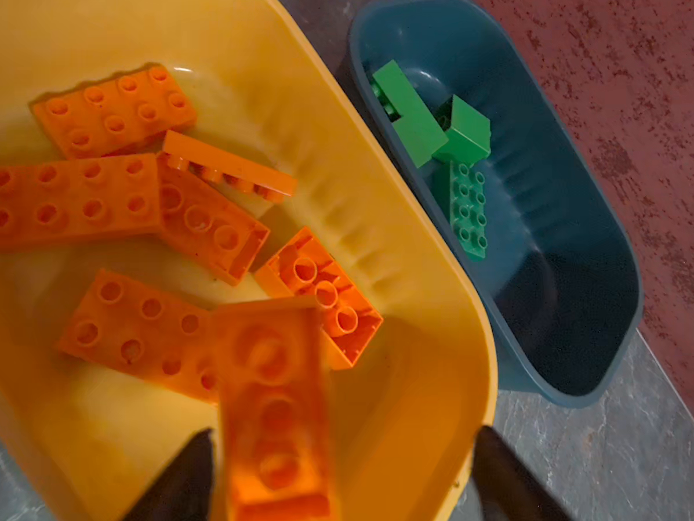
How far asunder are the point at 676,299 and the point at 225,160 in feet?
1.574

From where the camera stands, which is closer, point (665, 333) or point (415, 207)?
point (415, 207)

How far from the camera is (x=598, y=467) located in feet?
1.007

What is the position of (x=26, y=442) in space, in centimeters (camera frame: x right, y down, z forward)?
(-8.0, 4.2, 10.1)

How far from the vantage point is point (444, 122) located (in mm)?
286

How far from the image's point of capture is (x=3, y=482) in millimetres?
146

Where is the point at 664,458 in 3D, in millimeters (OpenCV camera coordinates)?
(271, 156, 351)

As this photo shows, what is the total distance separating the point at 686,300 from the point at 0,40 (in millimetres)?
570

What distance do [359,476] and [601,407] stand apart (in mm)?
239

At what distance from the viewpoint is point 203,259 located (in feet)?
0.602

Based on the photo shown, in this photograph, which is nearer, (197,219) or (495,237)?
(197,219)

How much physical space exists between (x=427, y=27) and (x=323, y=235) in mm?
167

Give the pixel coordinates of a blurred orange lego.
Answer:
(276,424)

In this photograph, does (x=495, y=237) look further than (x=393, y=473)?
Yes

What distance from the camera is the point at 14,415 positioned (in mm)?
101

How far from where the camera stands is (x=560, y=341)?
0.920 ft

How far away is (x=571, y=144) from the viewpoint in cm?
28.3

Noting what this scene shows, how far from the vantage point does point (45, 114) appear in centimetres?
16.8
